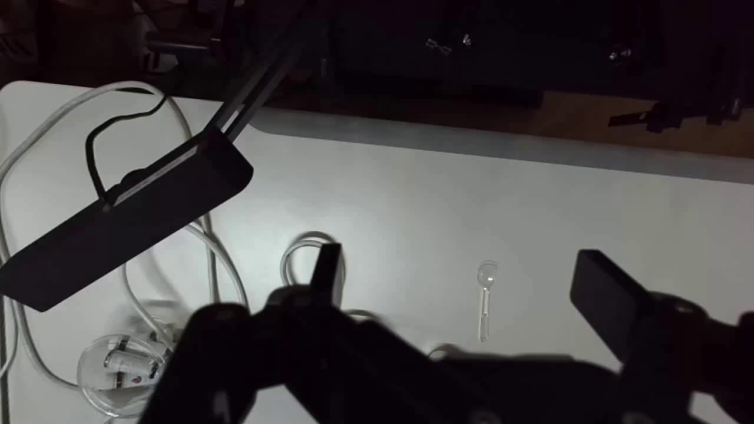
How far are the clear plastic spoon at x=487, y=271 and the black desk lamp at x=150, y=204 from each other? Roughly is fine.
around 48 cm

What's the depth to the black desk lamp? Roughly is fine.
around 23 cm

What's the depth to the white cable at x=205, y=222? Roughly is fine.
around 59 cm

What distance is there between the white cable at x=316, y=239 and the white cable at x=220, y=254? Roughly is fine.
around 13 cm

